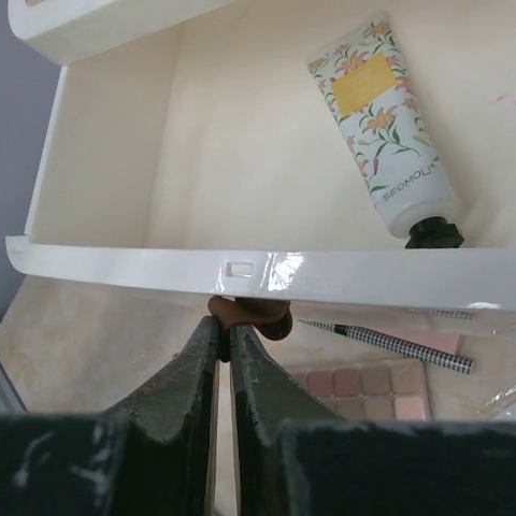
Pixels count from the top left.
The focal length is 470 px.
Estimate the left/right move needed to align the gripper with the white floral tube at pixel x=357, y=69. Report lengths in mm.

53 to the right

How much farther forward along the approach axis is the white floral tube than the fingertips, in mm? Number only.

104

